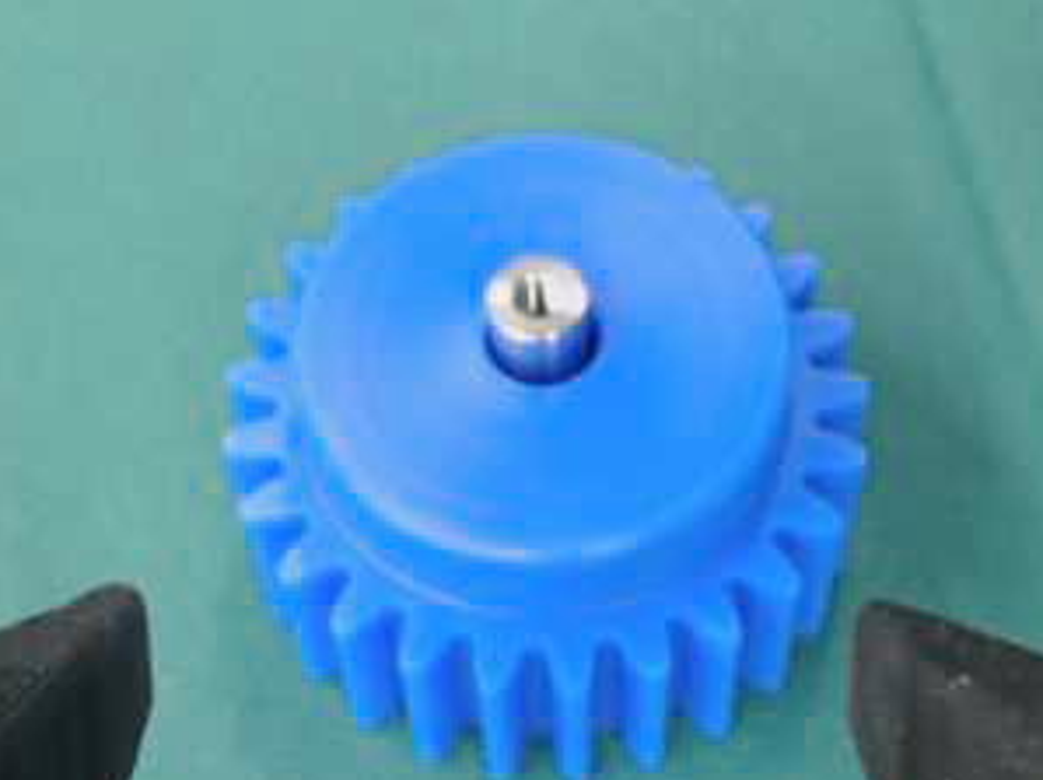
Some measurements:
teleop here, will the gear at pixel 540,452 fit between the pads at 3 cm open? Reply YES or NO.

NO

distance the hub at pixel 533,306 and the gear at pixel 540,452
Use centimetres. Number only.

1.9

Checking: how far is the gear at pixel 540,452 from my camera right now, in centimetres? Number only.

25.9

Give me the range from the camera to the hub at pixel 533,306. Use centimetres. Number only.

26.6

